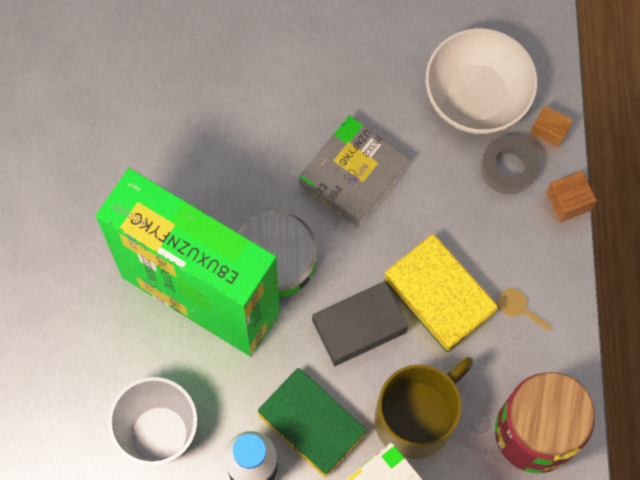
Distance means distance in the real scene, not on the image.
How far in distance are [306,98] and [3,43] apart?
0.330 m

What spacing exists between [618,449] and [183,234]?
1.303 metres

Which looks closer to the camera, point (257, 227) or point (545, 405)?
point (545, 405)

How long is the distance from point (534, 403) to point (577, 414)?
41mm

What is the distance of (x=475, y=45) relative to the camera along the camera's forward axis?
1.641 m

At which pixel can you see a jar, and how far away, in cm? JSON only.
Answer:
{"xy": [545, 422], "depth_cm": 143.2}

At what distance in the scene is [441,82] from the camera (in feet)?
5.375

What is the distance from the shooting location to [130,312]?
1.574 metres

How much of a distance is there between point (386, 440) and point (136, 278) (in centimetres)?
29.4

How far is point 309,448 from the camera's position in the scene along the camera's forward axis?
1509mm

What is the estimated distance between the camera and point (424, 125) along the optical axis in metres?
1.635

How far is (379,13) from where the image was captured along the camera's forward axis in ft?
5.481

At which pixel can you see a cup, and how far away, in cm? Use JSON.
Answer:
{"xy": [152, 421], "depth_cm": 153.9}

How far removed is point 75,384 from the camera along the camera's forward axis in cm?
155.2

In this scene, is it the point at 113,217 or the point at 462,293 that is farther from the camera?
the point at 462,293

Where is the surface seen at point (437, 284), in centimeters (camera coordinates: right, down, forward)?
(11.8, 4.5, 155.5)

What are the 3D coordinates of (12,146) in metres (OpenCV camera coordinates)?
(-0.322, -0.098, 1.622)

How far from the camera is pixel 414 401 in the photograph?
1548 millimetres

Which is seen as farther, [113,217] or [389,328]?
[389,328]
